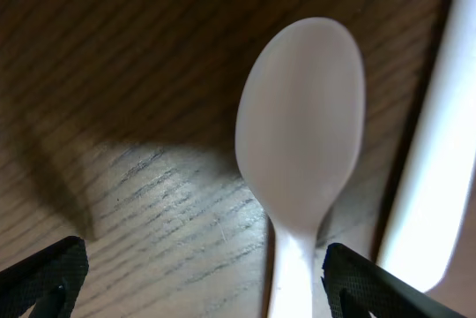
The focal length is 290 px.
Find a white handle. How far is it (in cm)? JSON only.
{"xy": [290, 296], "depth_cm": 11.0}
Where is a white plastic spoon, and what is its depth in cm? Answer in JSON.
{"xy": [300, 118], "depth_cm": 7.8}
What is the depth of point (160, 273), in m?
0.108
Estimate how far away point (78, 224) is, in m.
0.099
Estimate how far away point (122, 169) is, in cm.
8.9
